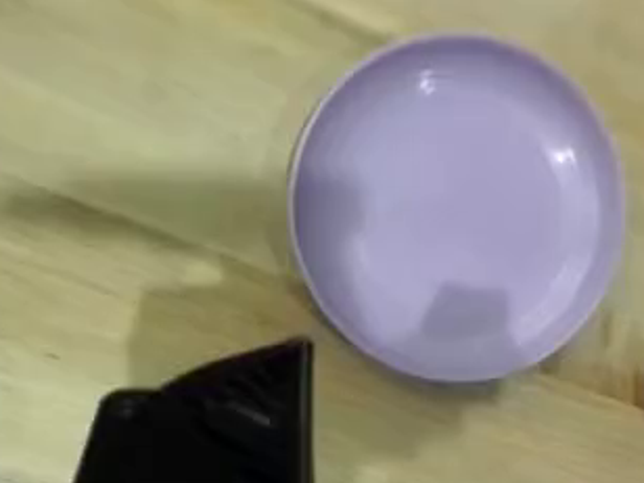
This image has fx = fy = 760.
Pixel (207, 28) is 0.0 inches above the table.
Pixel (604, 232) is 0.7 inches above the table.
